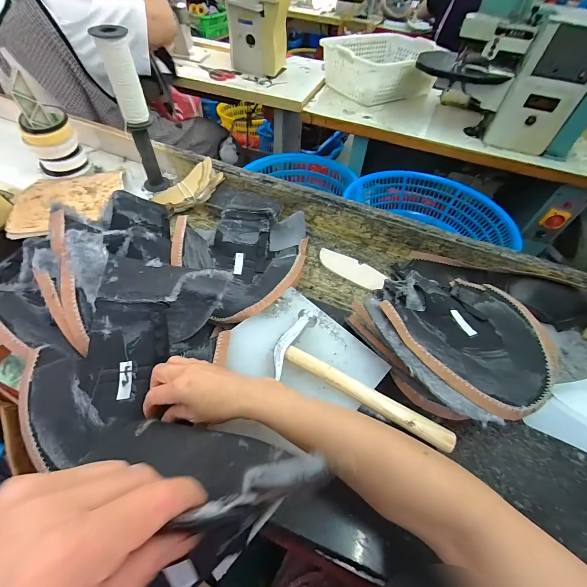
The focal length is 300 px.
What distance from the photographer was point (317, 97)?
3.869ft

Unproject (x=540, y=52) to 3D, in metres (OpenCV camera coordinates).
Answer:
(0.710, -0.692, 0.854)

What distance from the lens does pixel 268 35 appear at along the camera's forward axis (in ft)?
3.610

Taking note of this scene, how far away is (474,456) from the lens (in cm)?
37.5

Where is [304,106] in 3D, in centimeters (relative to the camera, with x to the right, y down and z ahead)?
(4.0, -70.4, 111.5)

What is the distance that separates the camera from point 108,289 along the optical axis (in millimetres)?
378

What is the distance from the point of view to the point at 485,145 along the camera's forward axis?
1.037 metres

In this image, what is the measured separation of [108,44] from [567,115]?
123.5 cm

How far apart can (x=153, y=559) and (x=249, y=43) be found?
147.5cm

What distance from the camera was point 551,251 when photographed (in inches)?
51.36

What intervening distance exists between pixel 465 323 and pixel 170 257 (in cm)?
45.7

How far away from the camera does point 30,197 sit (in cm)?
55.4

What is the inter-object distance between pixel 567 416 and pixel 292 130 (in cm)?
146.6

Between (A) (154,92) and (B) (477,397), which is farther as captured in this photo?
(A) (154,92)

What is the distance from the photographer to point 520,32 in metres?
0.891

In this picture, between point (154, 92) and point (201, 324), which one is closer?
point (201, 324)

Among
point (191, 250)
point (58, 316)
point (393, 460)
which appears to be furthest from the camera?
point (191, 250)

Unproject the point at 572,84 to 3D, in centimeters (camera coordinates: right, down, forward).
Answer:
(82.7, -61.8, 87.9)

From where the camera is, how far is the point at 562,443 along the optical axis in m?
0.389

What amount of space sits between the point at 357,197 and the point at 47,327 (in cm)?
96.9

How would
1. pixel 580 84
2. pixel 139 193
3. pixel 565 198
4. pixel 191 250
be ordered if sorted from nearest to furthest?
1. pixel 191 250
2. pixel 139 193
3. pixel 580 84
4. pixel 565 198

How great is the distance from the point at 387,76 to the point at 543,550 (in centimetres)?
134.3

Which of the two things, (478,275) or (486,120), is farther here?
(486,120)
